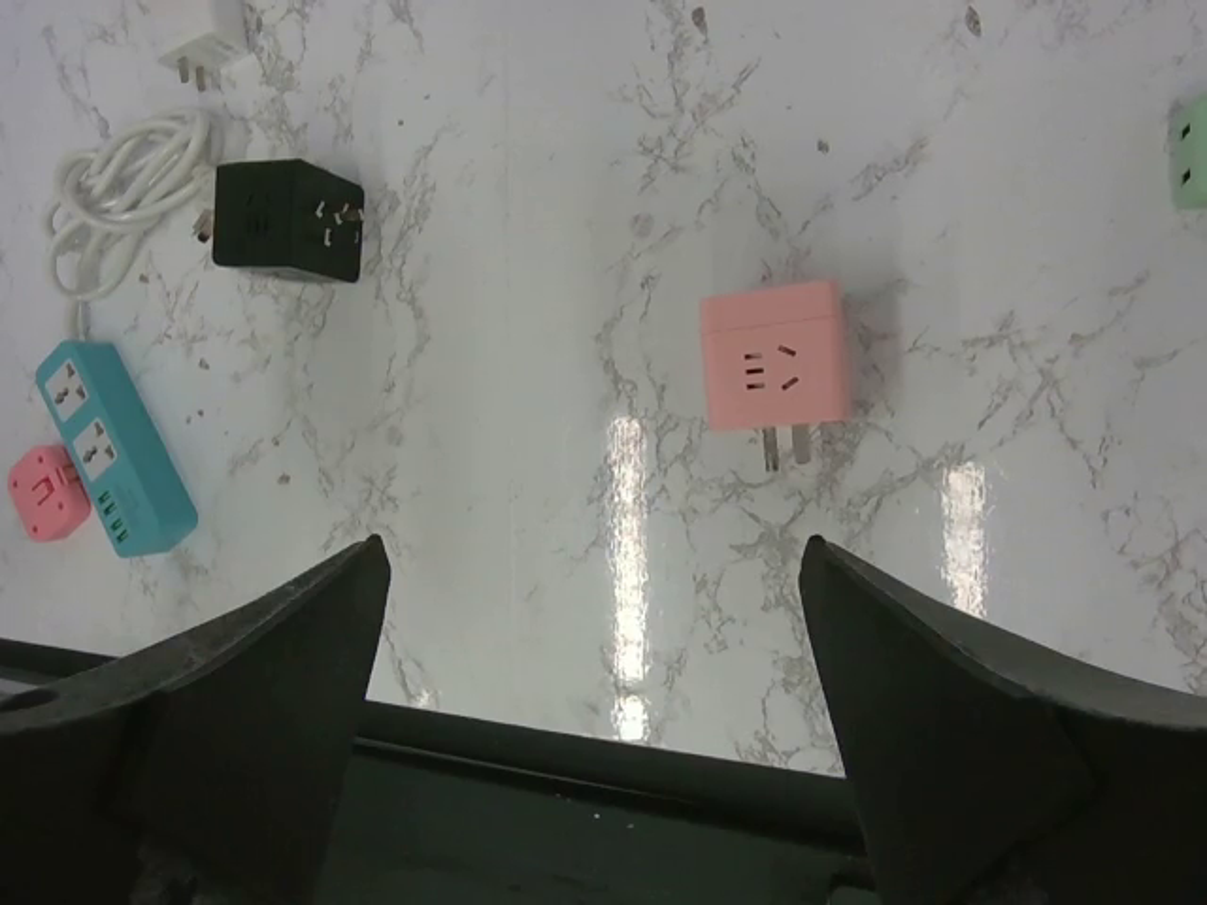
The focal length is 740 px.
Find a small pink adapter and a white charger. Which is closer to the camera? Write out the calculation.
Small pink adapter: at (777, 366), depth ≈ 31.0 cm
White charger: at (198, 32), depth ≈ 45.7 cm
Depths: 31.0 < 45.7
Closer: small pink adapter
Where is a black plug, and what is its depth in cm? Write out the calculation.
Location: (287, 215)
Endpoints: (216, 212), (362, 223)
Size in the image = √((362 - 216)² + (223 - 212)²) = 146 px
True size ≈ 8.1 cm
Depth = focal length × true size / size in the image = 740 × 8.1 / 146 = 41.1 cm
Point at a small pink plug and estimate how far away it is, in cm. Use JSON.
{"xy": [48, 494], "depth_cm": 54.6}
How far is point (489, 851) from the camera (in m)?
0.43
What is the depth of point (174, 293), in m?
0.52
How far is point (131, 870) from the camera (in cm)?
7.0
